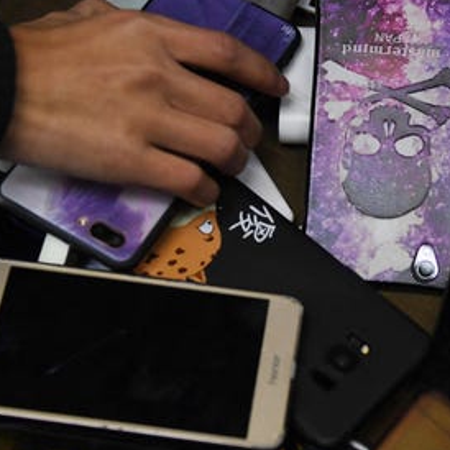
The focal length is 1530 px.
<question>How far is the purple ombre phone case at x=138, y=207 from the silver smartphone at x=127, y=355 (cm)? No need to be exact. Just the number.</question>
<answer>7</answer>
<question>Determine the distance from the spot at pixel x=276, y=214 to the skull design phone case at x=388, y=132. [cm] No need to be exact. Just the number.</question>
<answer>7</answer>
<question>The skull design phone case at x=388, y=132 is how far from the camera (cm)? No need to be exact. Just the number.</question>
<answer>74</answer>
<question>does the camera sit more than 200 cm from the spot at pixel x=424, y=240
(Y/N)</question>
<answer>N</answer>
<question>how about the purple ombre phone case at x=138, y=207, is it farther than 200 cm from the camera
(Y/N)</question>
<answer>N</answer>
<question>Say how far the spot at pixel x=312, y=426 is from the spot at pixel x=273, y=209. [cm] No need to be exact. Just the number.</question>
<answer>11</answer>
